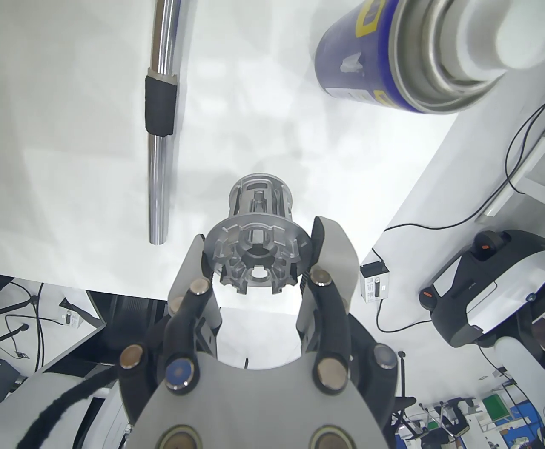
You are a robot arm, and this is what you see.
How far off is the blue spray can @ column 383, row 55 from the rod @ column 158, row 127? About 13.5 cm
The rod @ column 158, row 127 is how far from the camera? About 13.5 cm
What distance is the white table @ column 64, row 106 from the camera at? About 13.6 cm
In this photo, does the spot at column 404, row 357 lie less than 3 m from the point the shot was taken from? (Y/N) Y
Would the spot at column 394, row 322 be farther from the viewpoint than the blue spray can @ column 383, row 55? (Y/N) Y
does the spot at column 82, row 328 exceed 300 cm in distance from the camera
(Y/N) N
